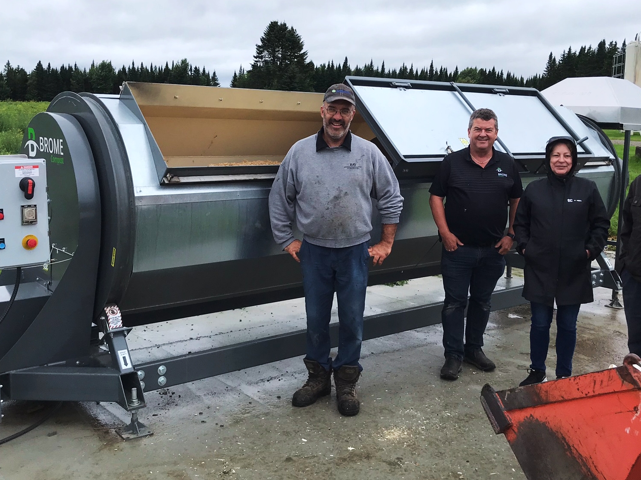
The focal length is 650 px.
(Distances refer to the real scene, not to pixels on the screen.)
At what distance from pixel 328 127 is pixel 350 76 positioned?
41.7 inches

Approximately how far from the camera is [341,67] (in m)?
49.5

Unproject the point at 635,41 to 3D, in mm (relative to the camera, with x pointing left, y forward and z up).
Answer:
(-12450, 25611, 7869)

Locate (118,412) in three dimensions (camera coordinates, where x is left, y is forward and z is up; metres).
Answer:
(1.19, 3.85, -1.02)

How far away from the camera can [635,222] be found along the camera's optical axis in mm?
3730

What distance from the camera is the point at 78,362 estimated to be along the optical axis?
3.57m

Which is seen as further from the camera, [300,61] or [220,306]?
[300,61]

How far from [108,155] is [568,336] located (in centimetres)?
296

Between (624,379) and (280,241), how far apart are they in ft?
6.65

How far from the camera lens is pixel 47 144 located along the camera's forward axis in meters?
3.68

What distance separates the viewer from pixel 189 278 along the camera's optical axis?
3.68 m

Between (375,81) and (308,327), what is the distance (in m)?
1.87

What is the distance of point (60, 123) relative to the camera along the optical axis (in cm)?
355

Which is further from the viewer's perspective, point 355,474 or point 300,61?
point 300,61

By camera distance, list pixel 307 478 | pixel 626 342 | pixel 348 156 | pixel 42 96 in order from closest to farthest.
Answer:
pixel 307 478
pixel 348 156
pixel 626 342
pixel 42 96

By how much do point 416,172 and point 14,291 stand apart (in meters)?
2.52

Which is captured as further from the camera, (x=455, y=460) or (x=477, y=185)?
(x=477, y=185)

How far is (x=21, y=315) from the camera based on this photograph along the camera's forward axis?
353cm

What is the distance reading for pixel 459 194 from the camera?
4.23 m

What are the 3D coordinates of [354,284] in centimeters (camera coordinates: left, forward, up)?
(-20, 378, -26)

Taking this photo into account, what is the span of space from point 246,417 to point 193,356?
490 mm

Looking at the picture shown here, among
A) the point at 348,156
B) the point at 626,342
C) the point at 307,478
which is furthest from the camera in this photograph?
the point at 626,342

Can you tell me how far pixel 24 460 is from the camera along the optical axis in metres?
3.26
